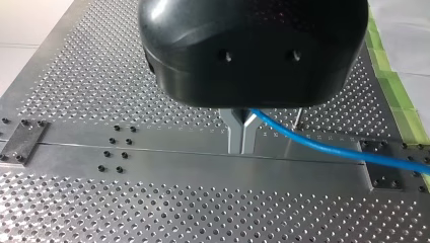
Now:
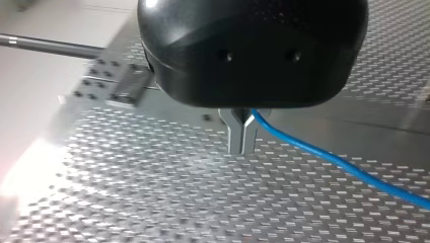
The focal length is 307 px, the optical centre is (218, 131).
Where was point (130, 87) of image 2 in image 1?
[21, 145]
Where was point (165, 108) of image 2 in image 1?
[59, 164]
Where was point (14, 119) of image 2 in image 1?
out of view
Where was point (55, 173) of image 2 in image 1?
out of view
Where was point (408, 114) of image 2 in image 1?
[284, 147]
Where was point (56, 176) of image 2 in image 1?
out of view
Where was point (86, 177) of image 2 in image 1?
out of view
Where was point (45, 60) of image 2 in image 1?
out of view
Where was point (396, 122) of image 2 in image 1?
[274, 154]
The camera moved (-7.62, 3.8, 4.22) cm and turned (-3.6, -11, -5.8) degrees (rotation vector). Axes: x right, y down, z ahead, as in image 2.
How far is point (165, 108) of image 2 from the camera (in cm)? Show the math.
Same point in image 1: (59, 164)
Lens distortion: small
Without the rotation = (59, 164) rotated by (3.6, 11, 5.8) degrees = (127, 131)
Parallax in x = 127 - 165 = -38 px
Pixels from centre = 127 - 218 = -91 px
Depth = (focal length · move right - pixels from centre · move ahead) / parallax = (307 · (-7.62) - (-91) · 4.22) / (-38) = (-2339.34 - (-384.02)) / (-38) = -1955.32 / (-38) = 51.5 cm
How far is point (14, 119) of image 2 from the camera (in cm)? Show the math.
Same point in image 1: out of view, so can't triangulate
Depth by eye ≈ 151.5 cm
